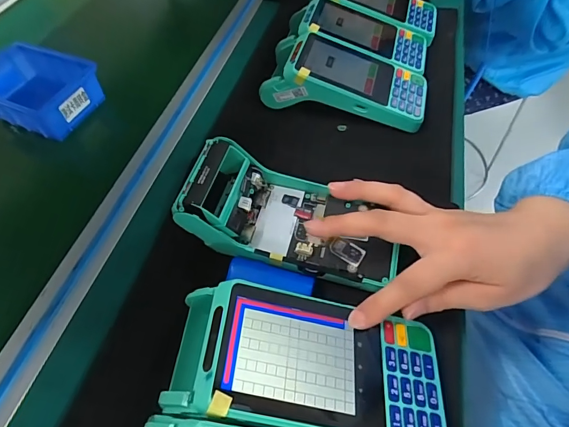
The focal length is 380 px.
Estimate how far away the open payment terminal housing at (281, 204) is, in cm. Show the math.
Edge pixels: (187, 176), (395, 276)
Real span ≈ 18.1 cm
Apparent span = √((395 − 187)² + (276 − 176)²) = 231 px
Depth = focal length × real span / apparent span = 380 × 18.1 / 231 = 29.8 cm
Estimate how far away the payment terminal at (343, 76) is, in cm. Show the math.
Edge pixels: (263, 82), (425, 110)
Real span ≈ 18.2 cm
Apparent span = √((425 − 263)² + (110 − 82)²) = 164 px
Depth = focal length × real span / apparent span = 380 × 18.2 / 164 = 42.2 cm
